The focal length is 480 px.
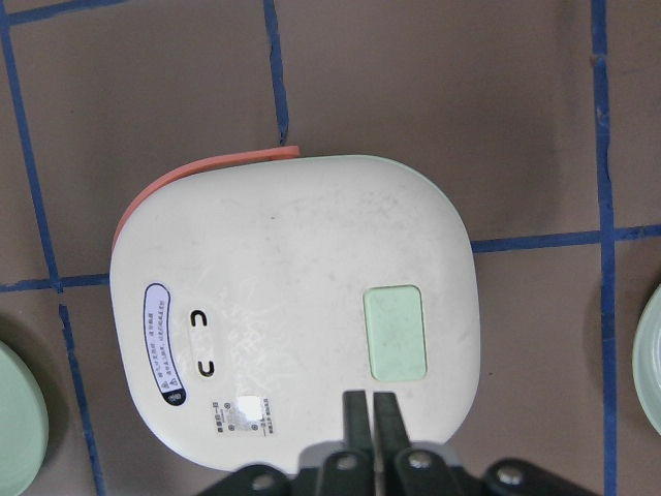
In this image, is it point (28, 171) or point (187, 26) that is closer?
point (187, 26)

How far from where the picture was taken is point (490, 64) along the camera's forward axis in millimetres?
362

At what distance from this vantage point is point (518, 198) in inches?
14.76

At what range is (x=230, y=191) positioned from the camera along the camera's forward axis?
22.5 centimetres

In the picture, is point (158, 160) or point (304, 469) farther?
point (158, 160)

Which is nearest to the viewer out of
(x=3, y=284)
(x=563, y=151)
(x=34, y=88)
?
(x=563, y=151)

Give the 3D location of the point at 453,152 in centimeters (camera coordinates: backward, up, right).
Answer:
(-37.7, 7.3, 9.2)

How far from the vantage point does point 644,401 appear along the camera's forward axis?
0.362 m

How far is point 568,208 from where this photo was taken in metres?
0.370

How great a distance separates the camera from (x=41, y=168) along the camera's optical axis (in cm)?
43.9

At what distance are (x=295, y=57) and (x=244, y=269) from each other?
0.229 metres

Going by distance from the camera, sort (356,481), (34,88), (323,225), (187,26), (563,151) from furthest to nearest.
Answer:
1. (34,88)
2. (187,26)
3. (563,151)
4. (323,225)
5. (356,481)

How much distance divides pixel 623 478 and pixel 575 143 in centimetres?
28.4

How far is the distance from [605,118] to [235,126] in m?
0.289

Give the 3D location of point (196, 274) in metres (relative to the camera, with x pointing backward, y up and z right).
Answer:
(-0.228, -0.014, -0.067)

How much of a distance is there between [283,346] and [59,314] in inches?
13.46

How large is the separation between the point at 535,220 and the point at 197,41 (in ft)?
1.019

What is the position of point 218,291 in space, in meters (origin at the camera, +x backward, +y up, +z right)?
(-0.227, -0.022, -0.056)

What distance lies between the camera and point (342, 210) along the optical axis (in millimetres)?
215

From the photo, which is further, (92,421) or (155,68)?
(92,421)

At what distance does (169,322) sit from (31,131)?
315 millimetres

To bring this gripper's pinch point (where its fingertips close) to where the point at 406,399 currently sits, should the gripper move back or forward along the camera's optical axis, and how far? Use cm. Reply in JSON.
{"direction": "forward", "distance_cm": 6.3}

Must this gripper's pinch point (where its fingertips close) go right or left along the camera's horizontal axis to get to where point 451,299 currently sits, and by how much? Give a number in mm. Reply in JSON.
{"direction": "right", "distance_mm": 41}

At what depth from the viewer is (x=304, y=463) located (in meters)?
0.229

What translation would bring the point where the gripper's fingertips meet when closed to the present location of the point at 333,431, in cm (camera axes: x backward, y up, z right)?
(-7.1, -3.0, -1.3)

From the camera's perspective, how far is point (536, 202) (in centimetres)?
37.3

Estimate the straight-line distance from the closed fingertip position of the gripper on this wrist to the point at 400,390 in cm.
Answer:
6.6
